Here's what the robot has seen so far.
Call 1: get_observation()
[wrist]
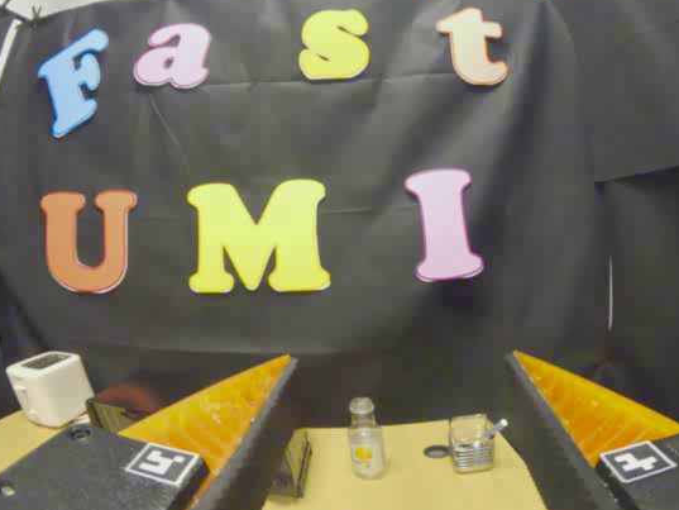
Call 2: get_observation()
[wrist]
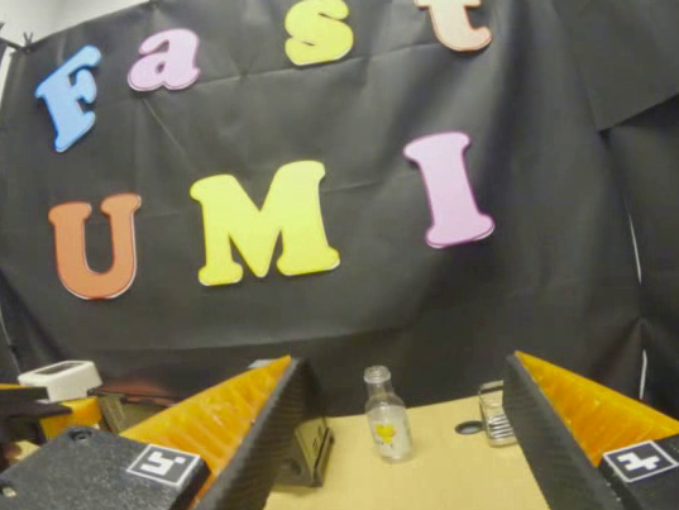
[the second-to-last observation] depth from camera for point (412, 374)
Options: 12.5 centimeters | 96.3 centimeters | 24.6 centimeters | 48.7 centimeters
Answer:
96.3 centimeters
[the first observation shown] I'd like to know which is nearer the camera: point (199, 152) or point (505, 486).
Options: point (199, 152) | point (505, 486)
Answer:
point (505, 486)
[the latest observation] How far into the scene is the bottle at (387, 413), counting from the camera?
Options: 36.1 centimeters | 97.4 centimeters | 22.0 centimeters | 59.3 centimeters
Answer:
59.3 centimeters
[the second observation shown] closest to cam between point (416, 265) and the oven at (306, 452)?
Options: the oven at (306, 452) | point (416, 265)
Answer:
the oven at (306, 452)
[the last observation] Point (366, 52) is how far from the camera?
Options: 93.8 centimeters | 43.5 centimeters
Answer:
93.8 centimeters
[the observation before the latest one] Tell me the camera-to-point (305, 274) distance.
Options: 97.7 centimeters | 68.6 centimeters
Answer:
97.7 centimeters
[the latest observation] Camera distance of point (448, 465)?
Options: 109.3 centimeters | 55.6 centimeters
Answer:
55.6 centimeters
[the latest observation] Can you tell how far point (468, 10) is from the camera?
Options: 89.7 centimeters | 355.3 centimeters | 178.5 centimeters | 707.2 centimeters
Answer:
89.7 centimeters
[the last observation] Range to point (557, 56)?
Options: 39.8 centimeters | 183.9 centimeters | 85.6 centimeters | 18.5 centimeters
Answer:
85.6 centimeters
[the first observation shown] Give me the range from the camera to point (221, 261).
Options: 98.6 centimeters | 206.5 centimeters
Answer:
98.6 centimeters
